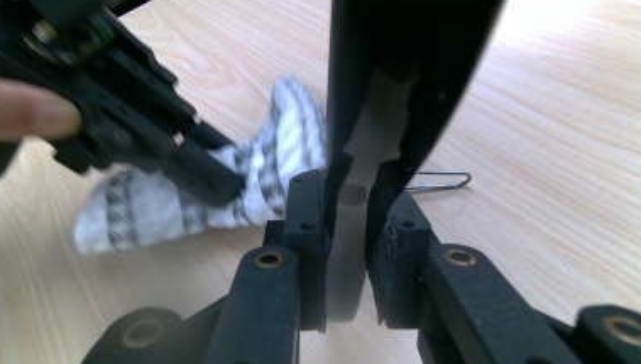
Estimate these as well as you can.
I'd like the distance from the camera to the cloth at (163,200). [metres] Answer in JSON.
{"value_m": 0.189}

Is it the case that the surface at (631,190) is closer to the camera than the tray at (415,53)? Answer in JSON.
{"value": false}

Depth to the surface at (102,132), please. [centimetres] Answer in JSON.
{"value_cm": 14.2}

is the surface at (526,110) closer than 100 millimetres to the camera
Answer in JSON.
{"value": false}

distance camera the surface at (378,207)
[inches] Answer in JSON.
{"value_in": 3.0}

